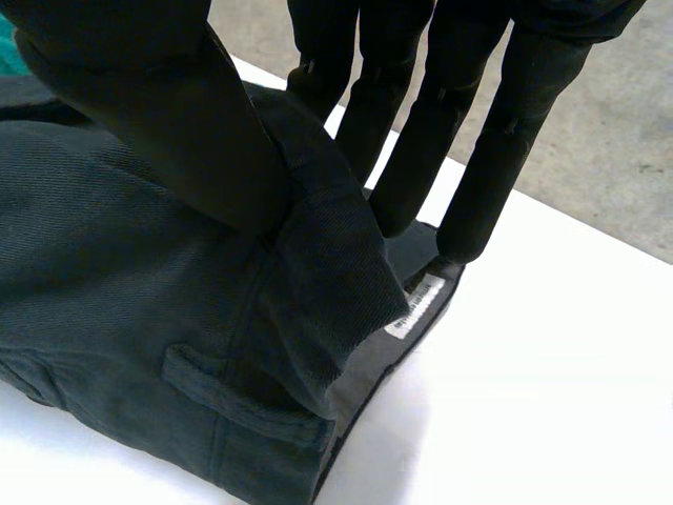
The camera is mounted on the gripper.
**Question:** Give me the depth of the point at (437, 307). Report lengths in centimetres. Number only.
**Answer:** 34.5

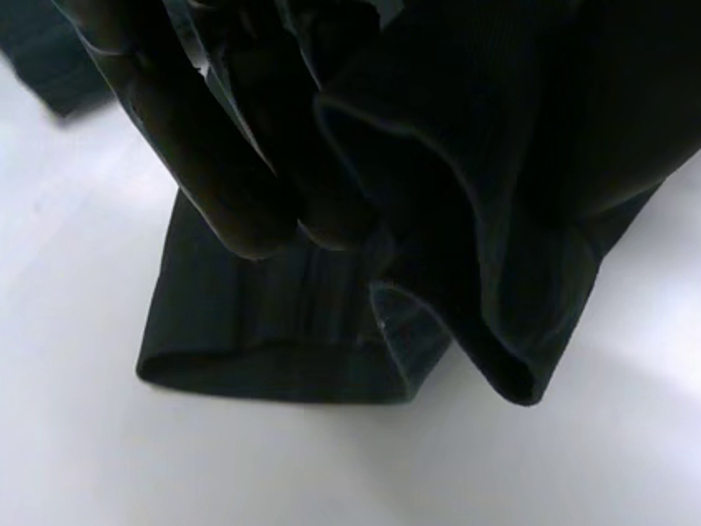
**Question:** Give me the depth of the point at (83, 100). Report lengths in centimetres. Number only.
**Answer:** 34.8

